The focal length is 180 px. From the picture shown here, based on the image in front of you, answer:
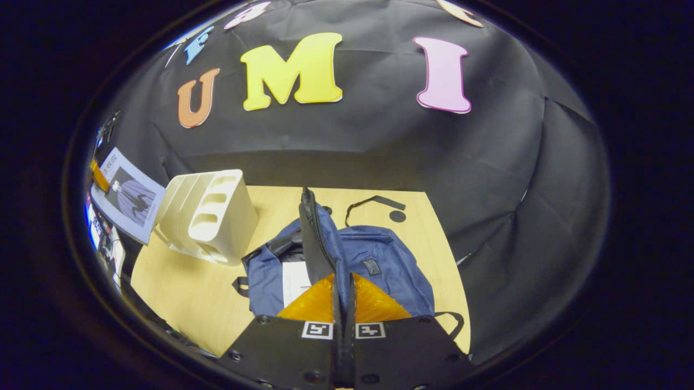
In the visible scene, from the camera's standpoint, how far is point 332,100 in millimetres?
491

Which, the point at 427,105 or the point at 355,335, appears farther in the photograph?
the point at 427,105

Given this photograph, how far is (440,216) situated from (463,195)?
15.0 centimetres

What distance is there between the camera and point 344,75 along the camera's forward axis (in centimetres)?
43.2

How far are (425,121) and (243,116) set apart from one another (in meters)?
0.63

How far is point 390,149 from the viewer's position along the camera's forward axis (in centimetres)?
57.8

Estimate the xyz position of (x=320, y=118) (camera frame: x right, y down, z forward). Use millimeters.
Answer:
(-82, -282, 532)

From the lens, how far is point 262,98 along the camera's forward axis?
49.9 centimetres

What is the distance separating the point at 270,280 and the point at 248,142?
1.850ft

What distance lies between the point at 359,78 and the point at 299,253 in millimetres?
583

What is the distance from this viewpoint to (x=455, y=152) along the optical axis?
53.4cm

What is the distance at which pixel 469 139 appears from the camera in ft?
1.60

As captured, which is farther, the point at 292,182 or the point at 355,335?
the point at 292,182

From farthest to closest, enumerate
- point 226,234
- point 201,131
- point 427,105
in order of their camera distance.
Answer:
point 201,131, point 427,105, point 226,234

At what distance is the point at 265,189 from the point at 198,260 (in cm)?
43.6

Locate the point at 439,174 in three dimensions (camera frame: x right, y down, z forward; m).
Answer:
(0.343, -0.095, 0.611)

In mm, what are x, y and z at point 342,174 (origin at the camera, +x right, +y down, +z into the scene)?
(-17, -89, 673)

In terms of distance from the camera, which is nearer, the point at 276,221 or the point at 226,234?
the point at 226,234

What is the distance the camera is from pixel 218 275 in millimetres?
365

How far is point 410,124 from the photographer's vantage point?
0.51 meters

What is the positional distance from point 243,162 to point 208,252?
0.45 m

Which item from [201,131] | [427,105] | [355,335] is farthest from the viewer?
[201,131]

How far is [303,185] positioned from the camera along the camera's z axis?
28.69 inches
